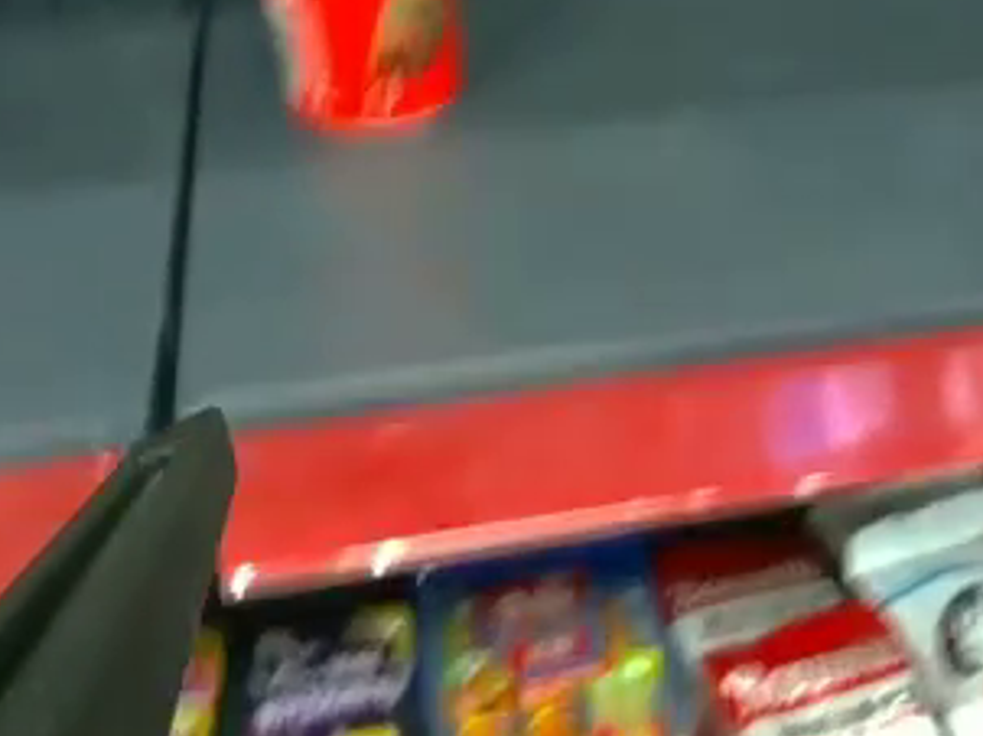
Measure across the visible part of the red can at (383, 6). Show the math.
Physical size ≈ 6.4 cm
Opposite edges: (269, 15), (454, 1)
Apparent size = √((454 − 269)² + (15 − 1)²) = 186 px
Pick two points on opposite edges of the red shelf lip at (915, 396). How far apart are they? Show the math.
Physical size ≈ 3.9 cm
Opposite edges: (907, 338), (927, 474)
Apparent size = √((927 − 907)² + (474 − 338)²) = 137 px
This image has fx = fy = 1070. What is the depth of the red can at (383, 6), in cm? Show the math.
Distance = focal length × physical size ÷ apparent size = 1070 × 6.4 ÷ 186 = 36.8 cm
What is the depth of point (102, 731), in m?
0.090
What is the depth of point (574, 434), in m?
0.281
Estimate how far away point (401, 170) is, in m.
0.365
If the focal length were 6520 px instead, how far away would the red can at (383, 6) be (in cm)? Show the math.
Distance = focal length × physical size ÷ apparent size = 6520 × 6.4 ÷ 186 = 224.3 cm
